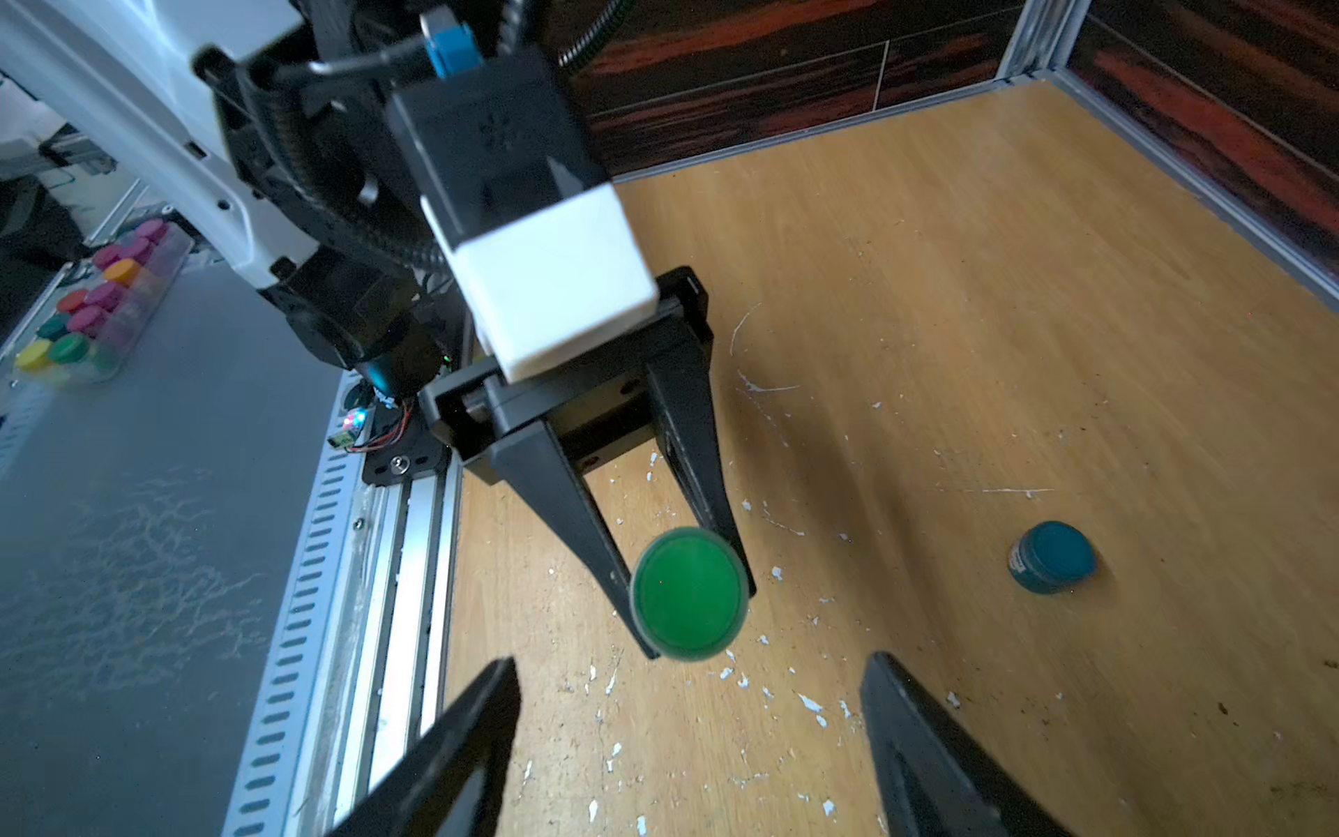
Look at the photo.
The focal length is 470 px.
From where this photo was taken, how far away is the lid @ (690, 582)?
(A) 184mm
(B) 126mm
B
Determine the physical width of the lid @ (690, 582).
(A) 31mm
(B) 15mm
A
Please report the distance between the lens and the small blue cylindrical paint jar @ (1053, 559).
(A) 578mm
(B) 269mm
B
